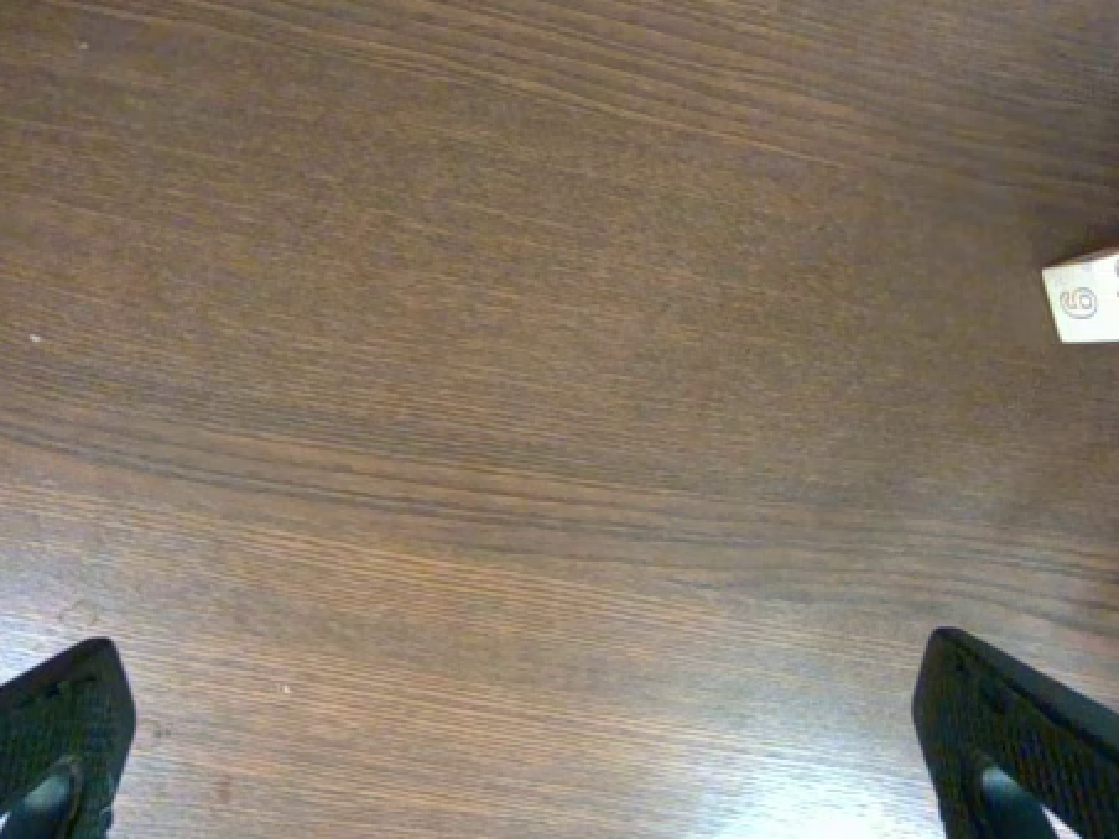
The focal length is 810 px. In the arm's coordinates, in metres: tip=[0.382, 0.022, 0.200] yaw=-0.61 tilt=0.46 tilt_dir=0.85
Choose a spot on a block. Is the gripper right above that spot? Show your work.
Block: pixel (1117, 293)
Going straight down, the gripper lands at: (497, 483)
Gap right in the picture: about 0.223 m
Gap up in the picture: about 0.073 m
Picture right, in the arm's axes = (cos(yaw), sin(yaw)) = (cos(-0.61), sin(-0.61)) = (0.820, -0.573)
Picture up, in the arm's axes = (-sin(yaw), cos(yaw)) = (0.573, 0.820)
Move = gap right * picture right + gap up * picture up = 0.223 * (0.820, -0.573) + 0.073 * (0.573, 0.820) = (0.225, -0.068) m
New position = tip + move = (0.382, 0.022) + (0.225, -0.068) = (0.607, -0.046) m
Distance to move = sqrt(0.225^2 + (-0.068)^2) = 0.235 m
Lined up (within 0.02 m)? 0.235 >= 0.02, so no
